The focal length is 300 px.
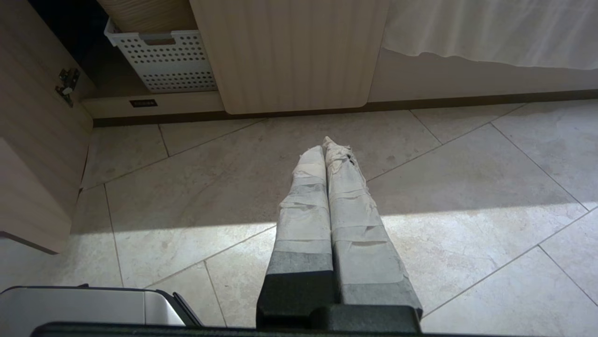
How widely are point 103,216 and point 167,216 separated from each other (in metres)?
0.172

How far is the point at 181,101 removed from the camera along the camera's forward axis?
2.850 feet

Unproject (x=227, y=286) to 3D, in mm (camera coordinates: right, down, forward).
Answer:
(-168, 265, 681)

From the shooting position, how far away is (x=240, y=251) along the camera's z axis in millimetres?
723

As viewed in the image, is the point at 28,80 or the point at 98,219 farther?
the point at 98,219

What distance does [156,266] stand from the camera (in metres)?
0.710

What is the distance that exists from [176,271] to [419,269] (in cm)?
56.3

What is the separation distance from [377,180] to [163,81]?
0.669 meters

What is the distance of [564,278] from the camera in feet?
2.210

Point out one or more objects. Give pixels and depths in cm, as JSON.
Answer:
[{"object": "tiled floor", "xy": [467, 187], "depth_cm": 79.9}]

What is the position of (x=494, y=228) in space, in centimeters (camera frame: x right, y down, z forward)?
(47.3, 14.6, 73.9)

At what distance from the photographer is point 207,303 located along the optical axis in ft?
2.174

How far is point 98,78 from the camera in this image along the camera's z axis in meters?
0.928

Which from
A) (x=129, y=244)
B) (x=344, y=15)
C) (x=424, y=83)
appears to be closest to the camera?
(x=344, y=15)

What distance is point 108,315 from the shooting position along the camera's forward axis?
0.425 metres

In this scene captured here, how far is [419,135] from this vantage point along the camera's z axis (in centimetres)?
89.5

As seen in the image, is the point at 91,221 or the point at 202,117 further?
the point at 202,117

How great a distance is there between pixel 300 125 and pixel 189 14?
41.4 cm
